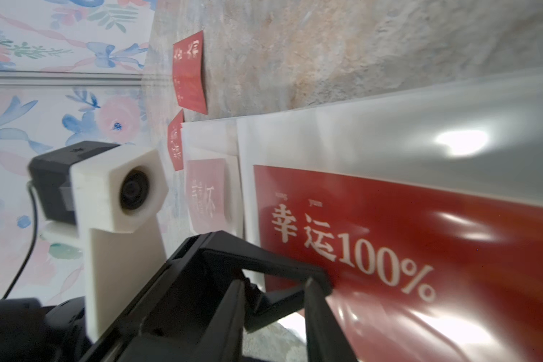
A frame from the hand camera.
Q: How far forward of the tool tip is the red card near 189,47, along the tool axis? No need to be exact.
A: 30 centimetres
Q: Where's the red card near 189,47 relative to the claw, left or right?
A: left
Q: wrist camera: gripper needs up or down to point at the red card near 189,47?
A: up
